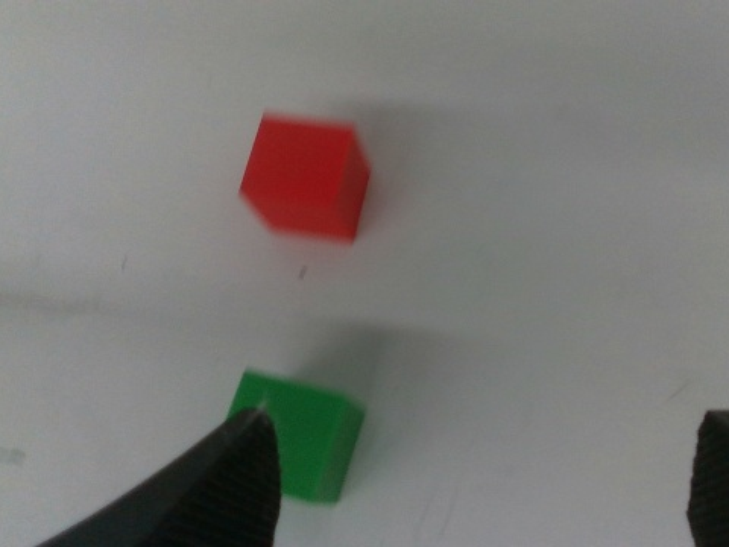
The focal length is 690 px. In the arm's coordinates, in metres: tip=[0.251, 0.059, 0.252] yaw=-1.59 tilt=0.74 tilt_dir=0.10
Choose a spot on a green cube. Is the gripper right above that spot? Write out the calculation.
Green cube: pixel (301, 438)
Spot straight below the gripper: (514, 514)
Offset right in the image ≈ -0.091 m
Offset up in the image ≈ 0.027 m
Image right, in the arm's axes = (cos(yaw), sin(yaw)) = (cos(-1.59), sin(-1.59)) = (-0.019, -1.000)
Image up, in the arm's axes = (-sin(yaw), cos(yaw)) = (1.000, -0.019)
Move = offset right * image right + offset up * image up = -0.091 * (-0.019, -1.000) + 0.027 * (1.000, -0.019) = (0.029, 0.090) m
New position = tip + move = (0.251, 0.059) + (0.029, 0.090) = (0.280, 0.149) m
Distance to move = sqrt(0.029^2 + 0.090^2) = 0.095 m
Lined up (within 0.02 m)? 0.095 >= 0.02, so no
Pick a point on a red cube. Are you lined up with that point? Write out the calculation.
Red cube: pixel (306, 177)
Spot straight below the gripper: (514, 514)
Offset right in the image ≈ -0.096 m
Offset up in the image ≈ 0.149 m
Image right, in the arm's axes = (cos(yaw), sin(yaw)) = (cos(-1.59), sin(-1.59)) = (-0.019, -1.000)
Image up, in the arm's axes = (-sin(yaw), cos(yaw)) = (1.000, -0.019)
Move = offset right * image right + offset up * image up = -0.096 * (-0.019, -1.000) + 0.149 * (1.000, -0.019) = (0.151, 0.093) m
New position = tip + move = (0.251, 0.059) + (0.151, 0.093) = (0.402, 0.152) m
Distance to move = sqrt(0.151^2 + 0.093^2) = 0.177 m
Lined up (within 0.02 m)? 0.177 >= 0.02, so no
